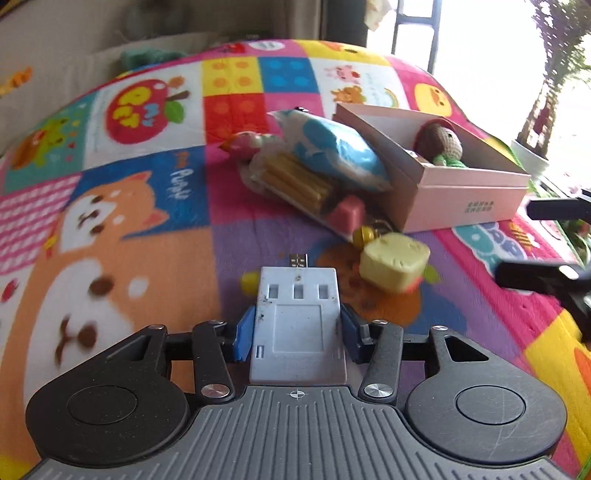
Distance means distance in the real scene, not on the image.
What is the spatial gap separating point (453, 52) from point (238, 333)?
9.565 feet

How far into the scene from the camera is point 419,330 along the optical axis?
0.167 m

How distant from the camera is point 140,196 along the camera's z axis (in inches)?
10.24

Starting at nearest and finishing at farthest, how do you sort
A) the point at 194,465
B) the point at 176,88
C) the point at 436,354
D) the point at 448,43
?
the point at 194,465 < the point at 436,354 < the point at 176,88 < the point at 448,43

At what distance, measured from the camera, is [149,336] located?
8.0 cm

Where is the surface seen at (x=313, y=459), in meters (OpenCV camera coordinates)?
(0.003, 0.041, 0.041)

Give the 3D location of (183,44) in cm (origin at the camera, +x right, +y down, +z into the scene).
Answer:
(-42.5, -75.7, 78.5)

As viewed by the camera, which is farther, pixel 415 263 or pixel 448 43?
pixel 448 43

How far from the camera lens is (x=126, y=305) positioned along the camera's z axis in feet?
0.529

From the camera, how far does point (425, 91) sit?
1.668ft

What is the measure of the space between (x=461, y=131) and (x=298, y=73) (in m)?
0.295

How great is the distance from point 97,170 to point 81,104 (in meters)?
0.172

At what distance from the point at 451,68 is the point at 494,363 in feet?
9.464

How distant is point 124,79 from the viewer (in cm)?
36.6

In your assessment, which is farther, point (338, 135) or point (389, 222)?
point (389, 222)

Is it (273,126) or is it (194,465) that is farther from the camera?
(273,126)

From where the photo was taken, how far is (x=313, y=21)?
25.89 inches

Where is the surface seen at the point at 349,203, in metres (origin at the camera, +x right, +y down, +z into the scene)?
(0.046, -0.035, 0.231)

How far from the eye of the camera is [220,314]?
0.547 feet

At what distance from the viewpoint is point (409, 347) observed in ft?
0.285

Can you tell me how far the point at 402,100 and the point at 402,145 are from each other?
0.171 metres

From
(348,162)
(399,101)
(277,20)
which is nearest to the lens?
(348,162)

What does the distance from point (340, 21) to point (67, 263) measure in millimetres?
1129
